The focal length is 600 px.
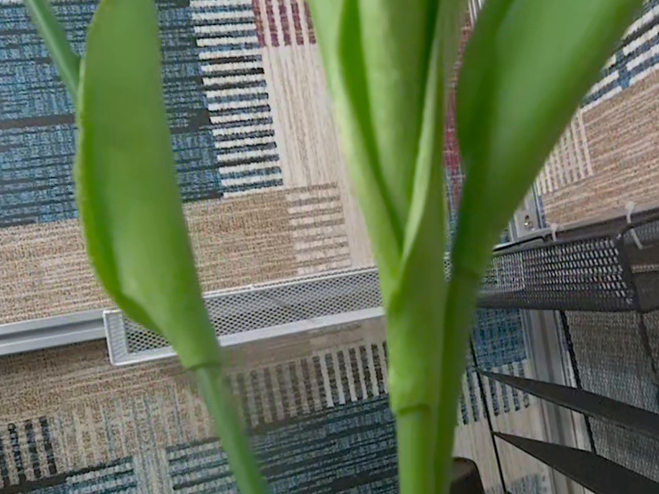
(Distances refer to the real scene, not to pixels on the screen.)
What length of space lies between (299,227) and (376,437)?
259 mm

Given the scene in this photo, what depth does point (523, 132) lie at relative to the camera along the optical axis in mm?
80

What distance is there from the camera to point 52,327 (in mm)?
671

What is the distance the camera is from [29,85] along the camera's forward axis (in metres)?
0.71

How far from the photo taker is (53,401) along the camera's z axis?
2.264 feet

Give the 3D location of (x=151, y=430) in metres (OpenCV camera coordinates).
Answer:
(-0.194, 0.197, 0.699)

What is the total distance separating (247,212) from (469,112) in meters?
0.66

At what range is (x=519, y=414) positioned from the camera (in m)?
0.75

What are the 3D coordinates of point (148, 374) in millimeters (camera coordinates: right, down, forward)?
(-197, 138, 705)

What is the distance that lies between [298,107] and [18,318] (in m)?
0.38

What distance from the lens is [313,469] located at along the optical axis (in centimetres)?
71.7

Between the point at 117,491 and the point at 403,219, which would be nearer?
the point at 403,219

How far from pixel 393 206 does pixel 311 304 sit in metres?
0.62

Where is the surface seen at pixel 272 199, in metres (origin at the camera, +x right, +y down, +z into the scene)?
(-0.061, -0.048, 0.741)

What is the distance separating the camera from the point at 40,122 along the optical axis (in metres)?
0.71

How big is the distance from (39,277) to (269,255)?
241 mm

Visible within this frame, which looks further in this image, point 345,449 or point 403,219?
point 345,449

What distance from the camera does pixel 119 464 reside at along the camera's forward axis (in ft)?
2.27

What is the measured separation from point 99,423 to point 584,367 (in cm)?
55.4

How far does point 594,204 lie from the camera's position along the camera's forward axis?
0.63m
